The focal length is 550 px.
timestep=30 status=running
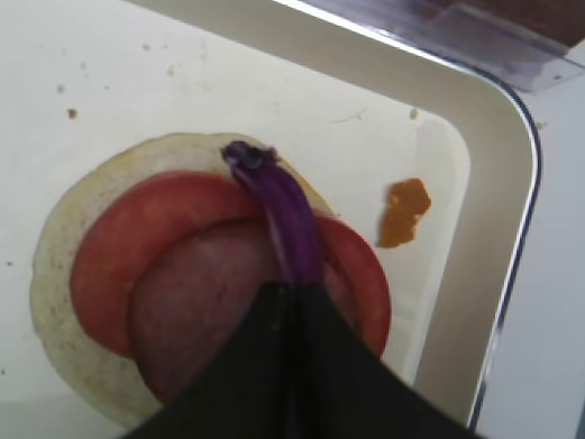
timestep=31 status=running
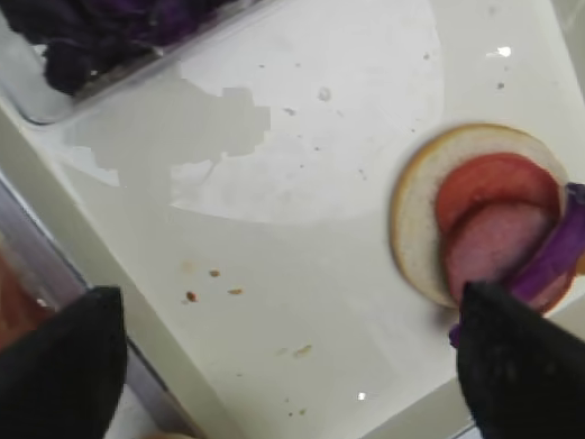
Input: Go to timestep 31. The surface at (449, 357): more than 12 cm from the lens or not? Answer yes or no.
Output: Yes
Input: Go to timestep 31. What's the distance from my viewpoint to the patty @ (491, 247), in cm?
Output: 25.0 cm
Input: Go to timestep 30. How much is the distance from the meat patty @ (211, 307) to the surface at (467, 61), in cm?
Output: 11.8 cm
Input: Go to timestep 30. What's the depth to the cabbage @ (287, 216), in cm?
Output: 13.9 cm
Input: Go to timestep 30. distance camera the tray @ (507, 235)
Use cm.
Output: 17.7 cm
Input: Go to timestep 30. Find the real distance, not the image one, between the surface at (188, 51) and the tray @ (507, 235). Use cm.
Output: 11.7 cm
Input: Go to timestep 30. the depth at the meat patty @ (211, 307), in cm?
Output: 14.4 cm
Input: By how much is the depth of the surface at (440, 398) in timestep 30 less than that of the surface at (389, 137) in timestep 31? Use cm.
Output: 7.1 cm
